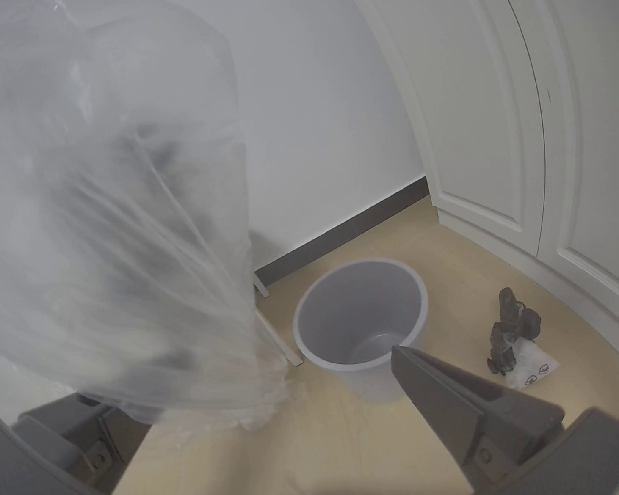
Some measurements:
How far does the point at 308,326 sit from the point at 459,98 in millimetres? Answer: 575
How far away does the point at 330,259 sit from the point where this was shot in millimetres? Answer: 915
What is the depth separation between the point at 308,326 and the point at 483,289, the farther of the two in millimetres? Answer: 85
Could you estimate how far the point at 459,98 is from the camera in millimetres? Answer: 365
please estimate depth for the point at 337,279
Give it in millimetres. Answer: 453
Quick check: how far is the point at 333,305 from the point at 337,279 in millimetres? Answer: 61
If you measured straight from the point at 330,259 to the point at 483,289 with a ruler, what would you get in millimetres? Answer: 568
